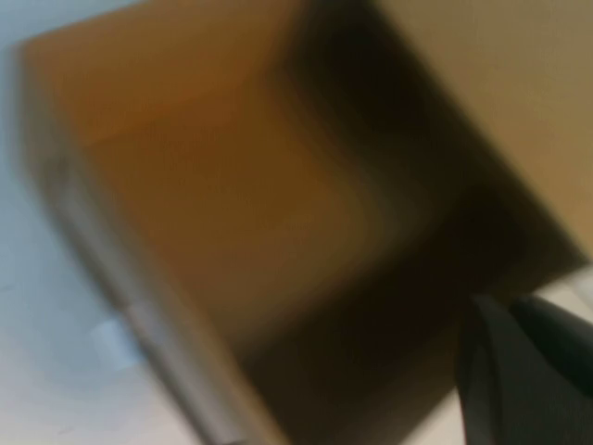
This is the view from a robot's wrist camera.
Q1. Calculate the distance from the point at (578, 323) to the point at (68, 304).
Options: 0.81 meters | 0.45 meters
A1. 0.45 meters

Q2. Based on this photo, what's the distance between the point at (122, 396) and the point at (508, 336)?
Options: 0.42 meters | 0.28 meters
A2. 0.42 meters

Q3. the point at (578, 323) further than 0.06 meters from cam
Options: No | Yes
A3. Yes

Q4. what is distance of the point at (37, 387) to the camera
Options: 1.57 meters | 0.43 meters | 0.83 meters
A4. 0.43 meters

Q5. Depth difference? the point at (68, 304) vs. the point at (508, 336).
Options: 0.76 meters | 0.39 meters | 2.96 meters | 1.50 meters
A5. 0.39 meters

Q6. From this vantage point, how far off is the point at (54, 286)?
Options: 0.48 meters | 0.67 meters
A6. 0.48 meters

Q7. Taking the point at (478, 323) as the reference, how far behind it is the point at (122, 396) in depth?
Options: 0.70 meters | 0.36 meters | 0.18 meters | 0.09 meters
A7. 0.36 meters

